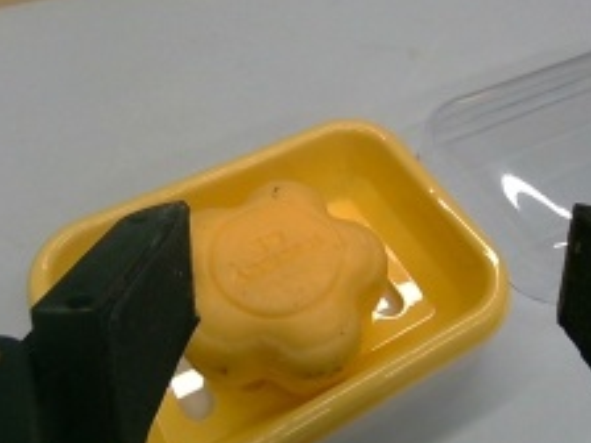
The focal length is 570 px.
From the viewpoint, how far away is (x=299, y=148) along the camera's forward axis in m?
0.201

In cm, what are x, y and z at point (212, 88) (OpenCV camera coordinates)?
(-3.8, -6.2, 26.8)

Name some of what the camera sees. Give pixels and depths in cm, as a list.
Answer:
- yellow soap dish (449, 241): 18.5 cm
- orange flower-shaped soap (283, 280): 15.7 cm

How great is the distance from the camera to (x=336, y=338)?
150mm

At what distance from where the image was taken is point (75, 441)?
7.1 centimetres

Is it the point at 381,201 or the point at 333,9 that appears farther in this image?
the point at 333,9

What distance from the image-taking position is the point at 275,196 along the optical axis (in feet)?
0.573

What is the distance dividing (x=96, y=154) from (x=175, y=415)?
0.393 ft

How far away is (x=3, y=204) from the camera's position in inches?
8.98

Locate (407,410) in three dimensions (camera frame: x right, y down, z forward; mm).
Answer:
(36, 60, 182)

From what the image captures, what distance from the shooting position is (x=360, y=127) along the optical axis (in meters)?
0.205

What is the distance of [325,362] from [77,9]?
244 millimetres

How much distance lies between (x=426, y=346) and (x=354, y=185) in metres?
0.077

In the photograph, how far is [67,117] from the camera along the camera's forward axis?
255mm

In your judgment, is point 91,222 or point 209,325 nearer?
point 209,325

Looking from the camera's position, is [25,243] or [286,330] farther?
[25,243]

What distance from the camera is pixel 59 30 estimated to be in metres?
0.290

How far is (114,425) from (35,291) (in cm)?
11.0
